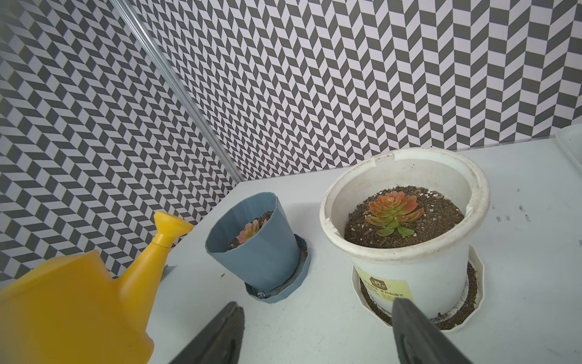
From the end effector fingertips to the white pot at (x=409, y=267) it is 119 millimeters.
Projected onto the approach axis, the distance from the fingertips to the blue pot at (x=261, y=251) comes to 166 millimeters.
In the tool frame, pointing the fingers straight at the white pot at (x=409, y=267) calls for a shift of 88 millimeters to the right and 45 millimeters down.
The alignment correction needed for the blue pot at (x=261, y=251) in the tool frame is 63 millimeters to the left and 123 millimeters down.
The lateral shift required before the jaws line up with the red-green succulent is 103 millimeters to the right.
